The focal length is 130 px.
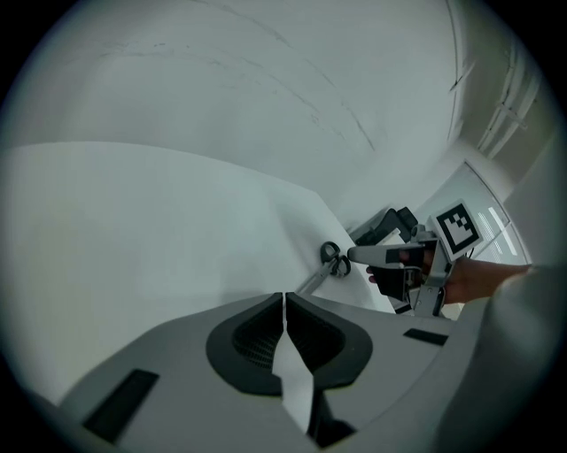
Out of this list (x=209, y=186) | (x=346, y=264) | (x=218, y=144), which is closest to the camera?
(x=209, y=186)

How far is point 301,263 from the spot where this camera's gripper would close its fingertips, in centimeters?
6.1

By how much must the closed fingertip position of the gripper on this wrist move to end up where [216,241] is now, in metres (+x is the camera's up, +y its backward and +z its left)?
(0.039, -0.012, 0.073)

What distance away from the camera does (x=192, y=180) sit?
0.495 ft

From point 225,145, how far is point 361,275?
1.641 feet

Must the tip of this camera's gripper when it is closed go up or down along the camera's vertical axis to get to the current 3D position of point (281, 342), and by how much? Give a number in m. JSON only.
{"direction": "down", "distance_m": 0.045}

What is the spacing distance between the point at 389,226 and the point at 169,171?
208.3cm

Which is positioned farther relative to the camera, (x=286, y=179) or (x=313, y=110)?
(x=286, y=179)

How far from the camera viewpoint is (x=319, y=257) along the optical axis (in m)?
0.198

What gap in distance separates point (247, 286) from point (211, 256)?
4.2cm

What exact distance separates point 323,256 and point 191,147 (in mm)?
447

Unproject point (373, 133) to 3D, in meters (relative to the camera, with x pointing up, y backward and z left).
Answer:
(0.475, -0.519, -0.454)

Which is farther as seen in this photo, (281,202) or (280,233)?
(281,202)

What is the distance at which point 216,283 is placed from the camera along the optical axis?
98mm

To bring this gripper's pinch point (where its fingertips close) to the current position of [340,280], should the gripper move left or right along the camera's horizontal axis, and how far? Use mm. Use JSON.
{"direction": "right", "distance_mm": 80}

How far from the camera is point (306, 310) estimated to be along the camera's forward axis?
0.259 ft

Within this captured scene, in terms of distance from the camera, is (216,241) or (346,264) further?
(346,264)

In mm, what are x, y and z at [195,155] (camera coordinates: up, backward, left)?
(121, -186, 148)

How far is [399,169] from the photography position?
2.884 ft

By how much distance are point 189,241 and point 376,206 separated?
5.457ft

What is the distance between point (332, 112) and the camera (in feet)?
1.276

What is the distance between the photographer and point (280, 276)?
138mm

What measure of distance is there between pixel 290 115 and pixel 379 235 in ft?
5.473

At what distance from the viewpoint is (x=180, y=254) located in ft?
0.309

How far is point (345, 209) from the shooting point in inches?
41.28

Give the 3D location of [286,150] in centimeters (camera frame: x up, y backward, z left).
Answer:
(28.6, -46.2, -1.2)

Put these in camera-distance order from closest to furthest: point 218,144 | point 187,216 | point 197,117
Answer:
point 187,216 < point 197,117 < point 218,144
